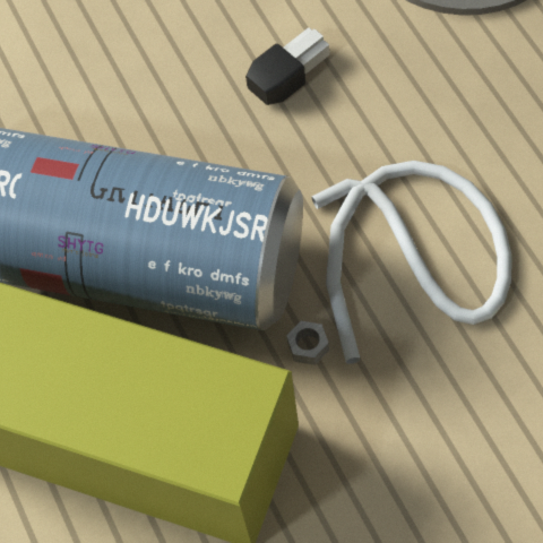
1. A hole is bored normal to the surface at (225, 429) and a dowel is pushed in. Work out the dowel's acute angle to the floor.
90°
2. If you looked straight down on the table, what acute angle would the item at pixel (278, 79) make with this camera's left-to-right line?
43°
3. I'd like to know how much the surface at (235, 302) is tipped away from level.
70°
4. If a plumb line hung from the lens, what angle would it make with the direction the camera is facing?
28°
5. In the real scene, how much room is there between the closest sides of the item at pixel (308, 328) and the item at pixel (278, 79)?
9.4 centimetres
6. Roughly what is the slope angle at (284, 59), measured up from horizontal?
1°
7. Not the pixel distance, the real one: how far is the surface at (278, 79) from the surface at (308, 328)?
10.2 centimetres
